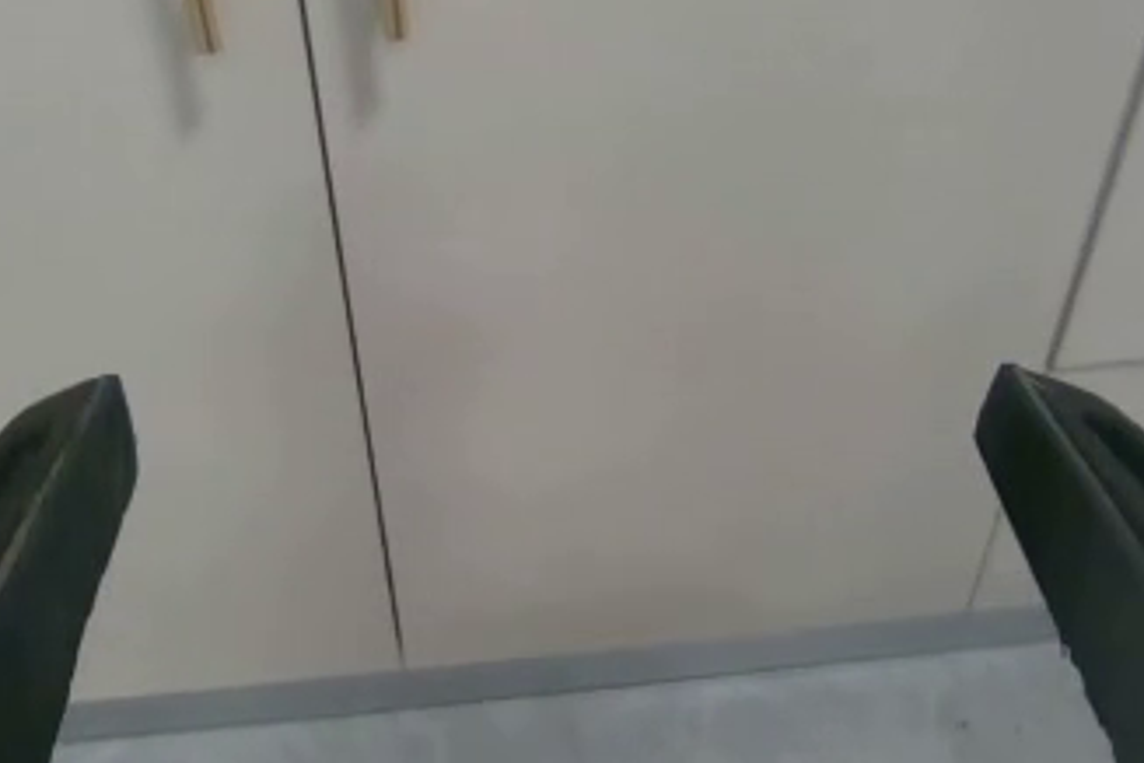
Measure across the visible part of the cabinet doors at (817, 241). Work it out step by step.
Real size ~ 39.6 cm
Opposite edges: (344, 241), (1079, 241)
Size in the image = 1079 - 344 = 735 px
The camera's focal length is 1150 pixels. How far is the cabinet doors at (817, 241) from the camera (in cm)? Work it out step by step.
Distance from the camera = focal length * real size / size in the image = 1150 * 39.6 / 735 = 62.0 cm
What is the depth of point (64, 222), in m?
0.56
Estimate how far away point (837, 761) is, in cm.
84.1
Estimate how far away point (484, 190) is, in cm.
56.9
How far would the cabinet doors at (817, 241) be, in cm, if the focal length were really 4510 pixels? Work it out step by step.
Distance from the camera = focal length * real size / size in the image = 4510 * 39.6 / 735 = 243.0 cm
